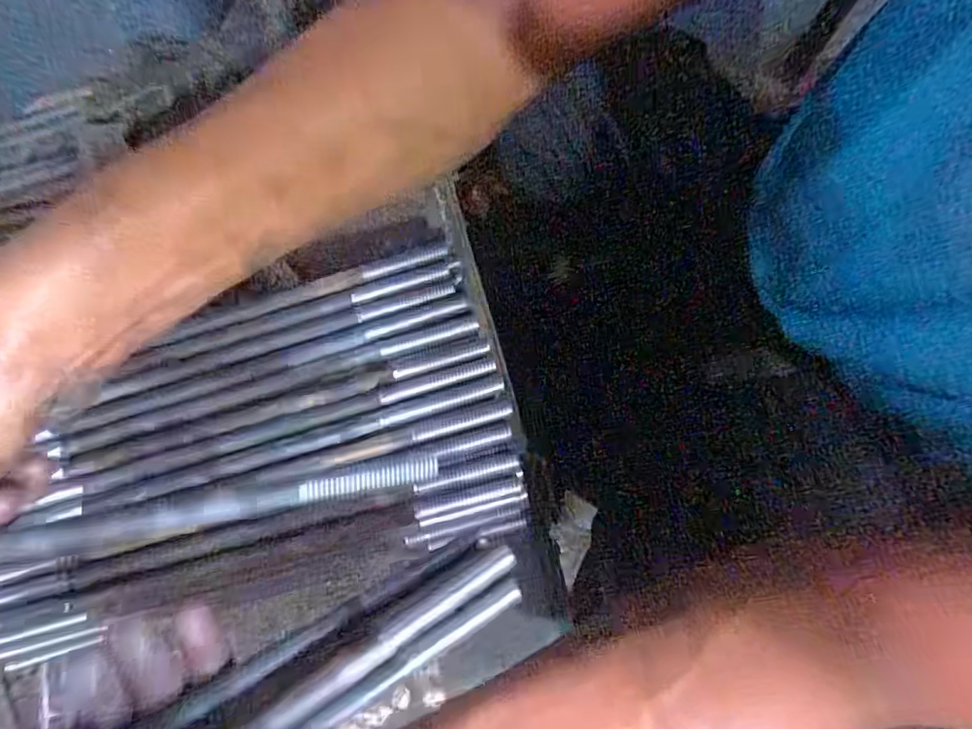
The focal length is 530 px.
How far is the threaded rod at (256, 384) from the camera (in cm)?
30.7
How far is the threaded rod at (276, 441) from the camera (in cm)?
30.2
